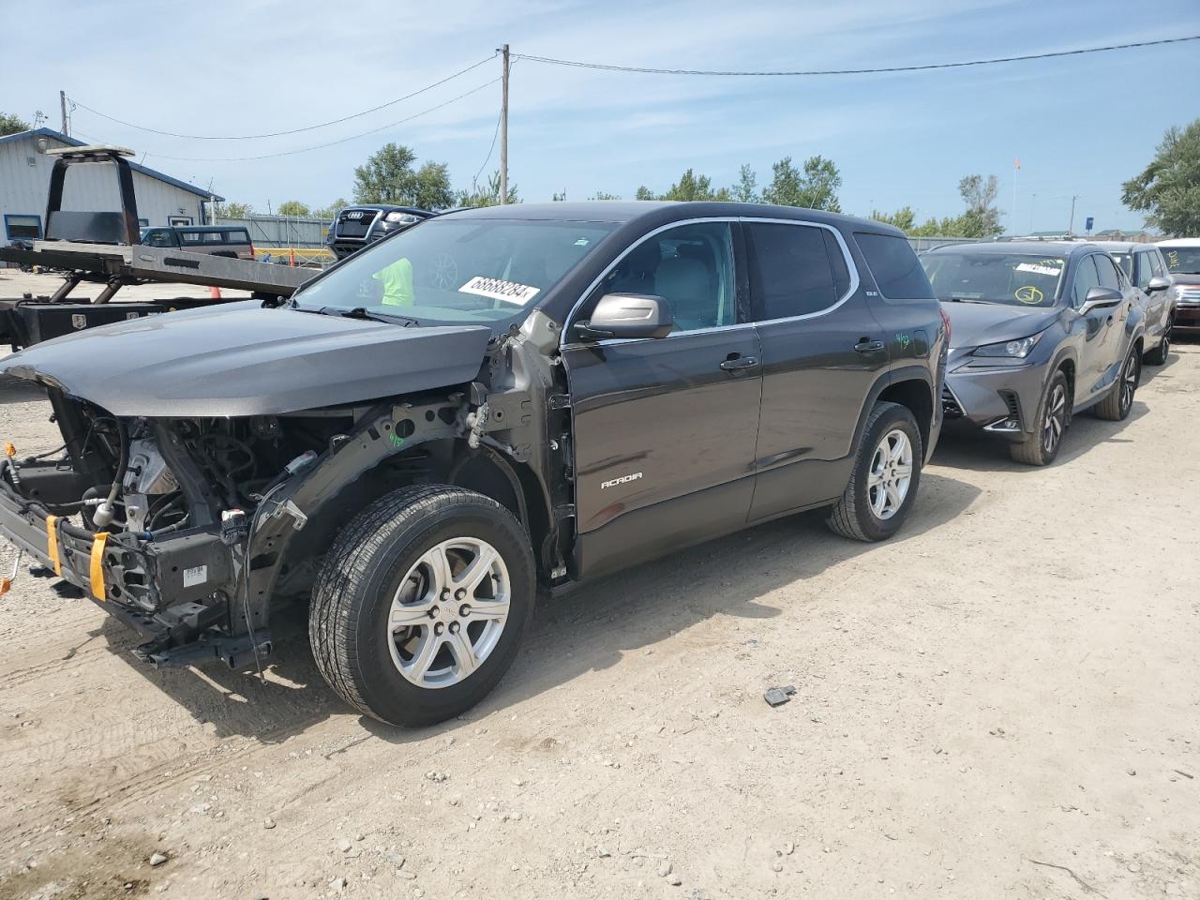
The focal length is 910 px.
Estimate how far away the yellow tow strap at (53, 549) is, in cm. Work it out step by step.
Opposite edges: (53, 515), (55, 575)
True size ~ 21.3 cm
Size in pixels = sqrt((55 - 53)**2 + (575 - 515)**2) = 60 px
Distance = focal length * true size / size in pixels = 910 * 21.3 / 60 = 323.1 cm
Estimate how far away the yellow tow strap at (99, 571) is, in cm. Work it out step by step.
Opposite edges: (99, 532), (97, 600)
True size ~ 21.7 cm
Size in pixels = sqrt((99 - 97)**2 + (600 - 532)**2) = 68 px
Distance = focal length * true size / size in pixels = 910 * 21.7 / 68 = 290.4 cm
